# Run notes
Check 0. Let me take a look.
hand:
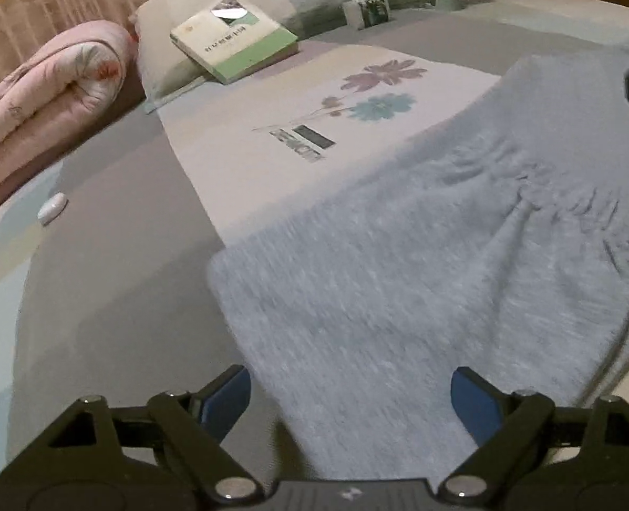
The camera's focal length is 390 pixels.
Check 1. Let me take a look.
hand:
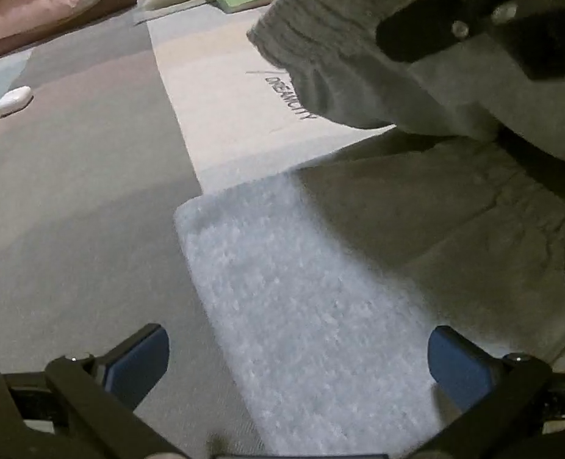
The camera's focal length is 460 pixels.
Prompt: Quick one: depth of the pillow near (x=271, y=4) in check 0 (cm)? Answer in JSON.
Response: {"result_cm": 70.4}

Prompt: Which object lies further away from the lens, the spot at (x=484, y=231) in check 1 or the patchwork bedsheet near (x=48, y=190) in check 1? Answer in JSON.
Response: {"result": "patchwork bedsheet near (x=48, y=190) in check 1"}

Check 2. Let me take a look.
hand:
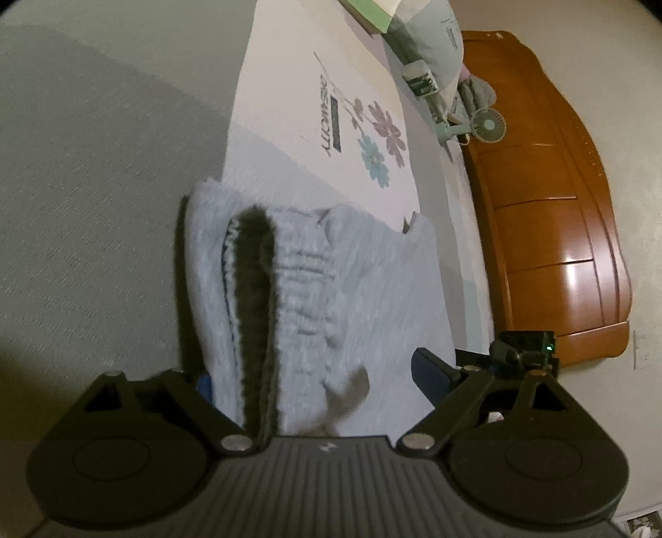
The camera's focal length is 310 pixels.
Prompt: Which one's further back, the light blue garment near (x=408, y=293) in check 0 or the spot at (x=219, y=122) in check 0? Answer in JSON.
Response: {"result": "spot at (x=219, y=122) in check 0"}

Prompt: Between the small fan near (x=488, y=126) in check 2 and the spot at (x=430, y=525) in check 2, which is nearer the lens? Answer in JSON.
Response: {"result": "spot at (x=430, y=525) in check 2"}

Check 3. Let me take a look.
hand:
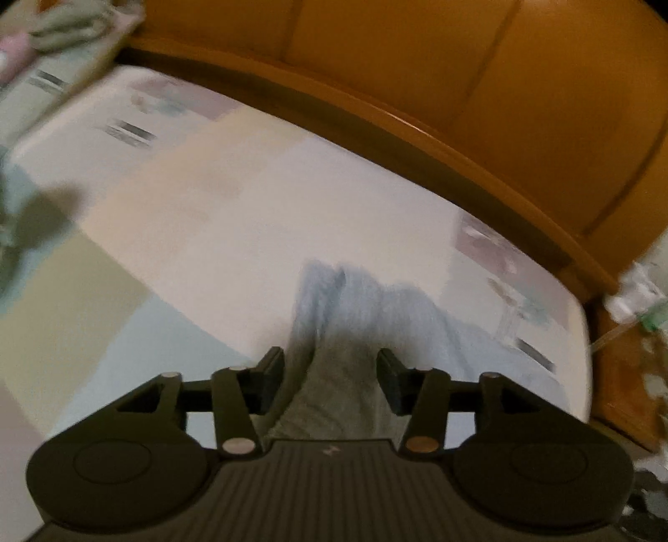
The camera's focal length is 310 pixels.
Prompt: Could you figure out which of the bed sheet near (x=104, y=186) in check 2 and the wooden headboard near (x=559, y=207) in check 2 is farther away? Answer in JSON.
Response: {"result": "wooden headboard"}

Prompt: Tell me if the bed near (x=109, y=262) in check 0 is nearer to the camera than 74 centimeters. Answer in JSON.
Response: {"result": true}

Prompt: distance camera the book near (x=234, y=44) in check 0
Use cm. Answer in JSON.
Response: {"result_cm": 66.5}

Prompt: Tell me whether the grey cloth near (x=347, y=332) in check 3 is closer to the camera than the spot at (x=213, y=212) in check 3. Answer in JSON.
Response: {"result": true}

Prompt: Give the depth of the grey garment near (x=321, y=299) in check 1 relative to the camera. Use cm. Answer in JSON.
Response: {"result_cm": 22.2}

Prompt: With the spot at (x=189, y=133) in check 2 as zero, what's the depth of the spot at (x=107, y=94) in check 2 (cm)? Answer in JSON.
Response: {"result_cm": -3.9}

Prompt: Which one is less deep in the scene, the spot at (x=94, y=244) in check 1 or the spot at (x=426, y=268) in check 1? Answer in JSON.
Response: {"result": "spot at (x=426, y=268) in check 1"}

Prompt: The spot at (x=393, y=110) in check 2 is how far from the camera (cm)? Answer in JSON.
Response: {"result_cm": 44.9}

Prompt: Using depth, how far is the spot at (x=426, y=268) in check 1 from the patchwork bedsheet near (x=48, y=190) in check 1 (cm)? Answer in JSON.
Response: {"result_cm": 30.6}

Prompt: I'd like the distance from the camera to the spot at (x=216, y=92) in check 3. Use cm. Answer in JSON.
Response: {"result_cm": 40.2}

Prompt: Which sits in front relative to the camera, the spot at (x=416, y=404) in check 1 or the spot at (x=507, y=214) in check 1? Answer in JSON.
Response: {"result": "spot at (x=416, y=404) in check 1"}

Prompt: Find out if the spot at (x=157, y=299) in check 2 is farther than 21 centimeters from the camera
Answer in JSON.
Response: {"result": false}

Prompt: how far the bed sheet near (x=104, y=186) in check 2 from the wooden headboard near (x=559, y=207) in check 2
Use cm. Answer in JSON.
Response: {"result_cm": 131.0}

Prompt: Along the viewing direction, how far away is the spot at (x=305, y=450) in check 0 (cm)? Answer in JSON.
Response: {"result_cm": 14.6}

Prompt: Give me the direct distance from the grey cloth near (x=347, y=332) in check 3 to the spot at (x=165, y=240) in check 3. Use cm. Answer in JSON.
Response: {"result_cm": 18.5}

